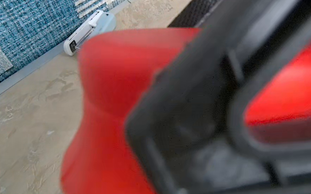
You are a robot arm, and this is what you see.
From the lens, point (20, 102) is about 40.6 centimetres away.
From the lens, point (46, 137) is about 36.9 centimetres away.
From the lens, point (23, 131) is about 37.9 centimetres away.
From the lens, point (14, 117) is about 39.2 centimetres away.
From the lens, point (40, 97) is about 40.9 centimetres away.
